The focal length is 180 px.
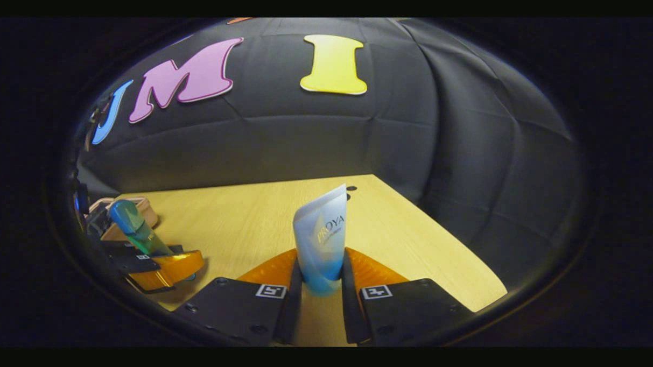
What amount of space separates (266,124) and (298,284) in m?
0.381

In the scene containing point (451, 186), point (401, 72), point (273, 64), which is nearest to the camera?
point (273, 64)

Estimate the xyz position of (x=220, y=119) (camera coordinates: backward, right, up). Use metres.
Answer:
(-0.326, -0.248, 0.174)

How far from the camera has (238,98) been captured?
314 millimetres

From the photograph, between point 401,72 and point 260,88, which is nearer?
point 260,88

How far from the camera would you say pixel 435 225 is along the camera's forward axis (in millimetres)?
242

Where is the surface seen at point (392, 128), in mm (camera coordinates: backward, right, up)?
(-448, 190, 178)

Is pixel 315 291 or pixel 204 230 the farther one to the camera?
pixel 204 230

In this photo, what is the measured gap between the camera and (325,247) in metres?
0.101

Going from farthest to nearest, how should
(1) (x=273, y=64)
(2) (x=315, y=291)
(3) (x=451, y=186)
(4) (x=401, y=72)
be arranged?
(3) (x=451, y=186)
(4) (x=401, y=72)
(1) (x=273, y=64)
(2) (x=315, y=291)

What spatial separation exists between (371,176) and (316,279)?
41.7cm

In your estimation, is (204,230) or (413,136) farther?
(413,136)

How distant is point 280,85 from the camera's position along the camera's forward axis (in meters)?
0.328

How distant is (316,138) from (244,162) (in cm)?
19.7

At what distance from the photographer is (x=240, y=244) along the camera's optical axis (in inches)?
8.59

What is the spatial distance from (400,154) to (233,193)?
1.624 feet

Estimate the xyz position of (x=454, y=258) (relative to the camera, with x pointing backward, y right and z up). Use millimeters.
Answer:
(-163, 173, -113)

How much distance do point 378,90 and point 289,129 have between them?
0.271 metres

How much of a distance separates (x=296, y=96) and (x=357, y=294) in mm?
416

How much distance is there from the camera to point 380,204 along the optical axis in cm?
32.6

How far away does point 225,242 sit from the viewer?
21.8 centimetres

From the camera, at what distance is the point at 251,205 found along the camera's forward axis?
331 millimetres

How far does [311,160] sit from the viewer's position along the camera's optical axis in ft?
1.457
